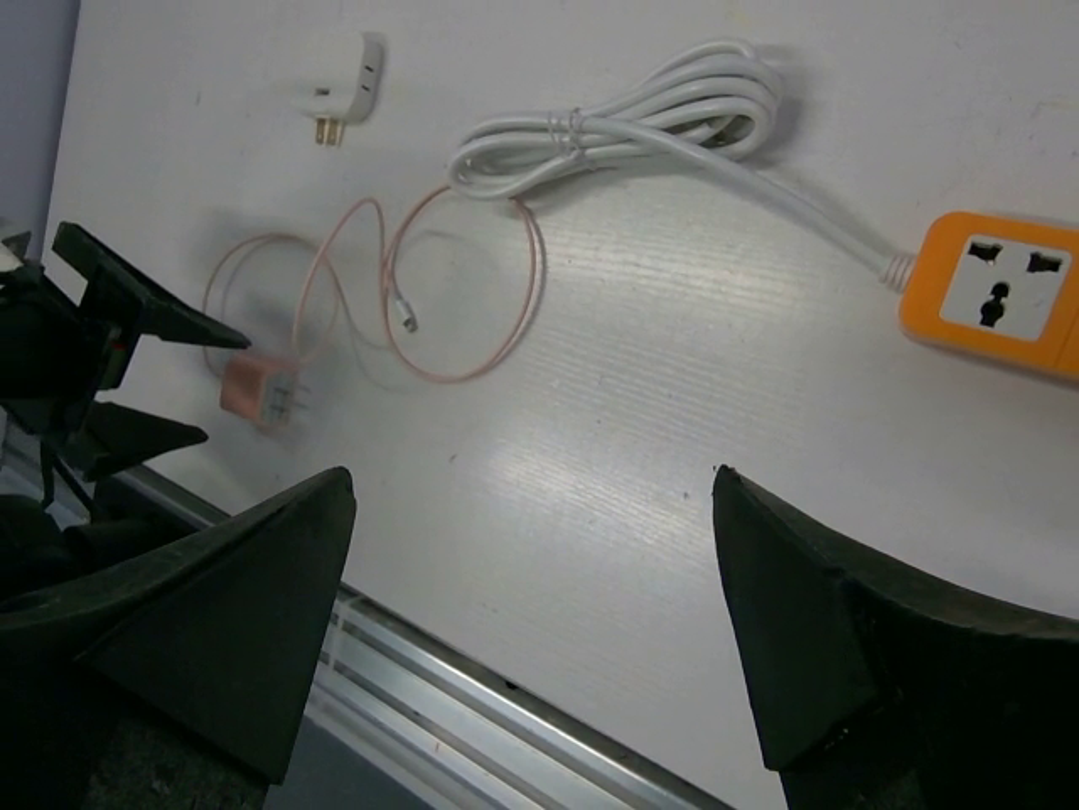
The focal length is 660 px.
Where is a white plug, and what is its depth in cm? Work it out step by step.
Position in the image: (334, 93)
Edges: (319, 144), (348, 40)
Size in pixels = √((348 − 319)² + (144 − 40)²) = 108 px
Actual size ≈ 7.1 cm
Distance from the camera = focal length × actual size ÷ size in pixels = 660 × 7.1 ÷ 108 = 43.4 cm
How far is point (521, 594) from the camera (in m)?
0.38
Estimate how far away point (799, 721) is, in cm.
9.3
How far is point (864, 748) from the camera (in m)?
0.07
